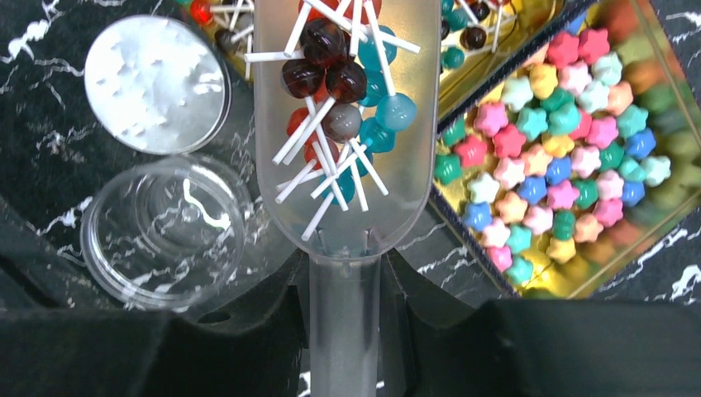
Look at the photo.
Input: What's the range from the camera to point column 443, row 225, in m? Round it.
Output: It's about 0.28 m away.
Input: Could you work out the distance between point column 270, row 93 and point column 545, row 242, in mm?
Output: Straight line: 270 mm.
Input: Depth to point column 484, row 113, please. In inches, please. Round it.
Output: 10 in, roughly.
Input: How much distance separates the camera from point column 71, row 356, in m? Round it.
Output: Depth: 0.03 m.
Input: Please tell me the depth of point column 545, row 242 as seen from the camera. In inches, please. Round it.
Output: Its depth is about 12 in.
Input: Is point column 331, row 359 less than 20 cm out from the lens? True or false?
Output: true
